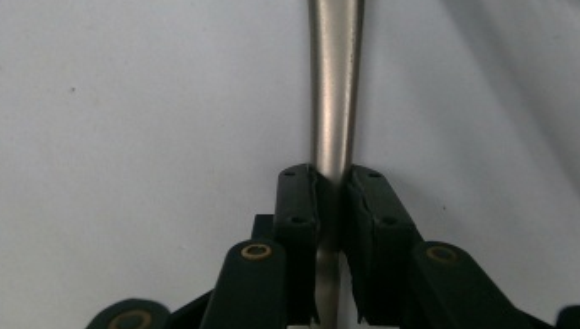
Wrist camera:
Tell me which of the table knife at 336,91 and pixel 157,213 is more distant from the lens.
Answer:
pixel 157,213
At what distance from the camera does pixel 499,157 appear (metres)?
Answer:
0.102
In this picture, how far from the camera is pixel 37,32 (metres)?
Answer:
0.103
